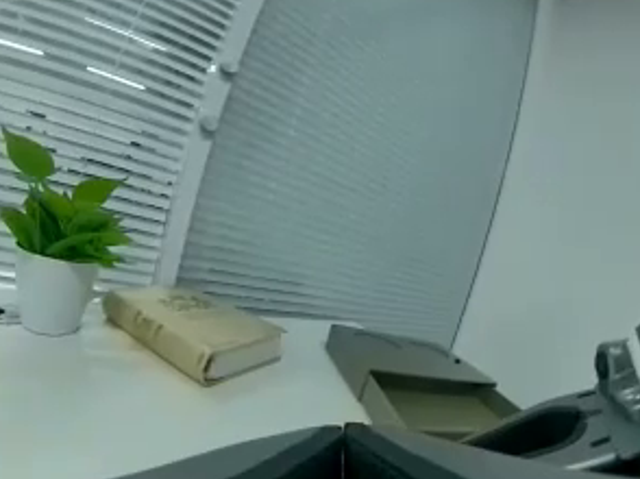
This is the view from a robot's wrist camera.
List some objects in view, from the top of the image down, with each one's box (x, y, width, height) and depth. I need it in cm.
beige book: [102, 287, 181, 98], 34.9 cm
gray open box: [327, 324, 193, 116], 43.8 cm

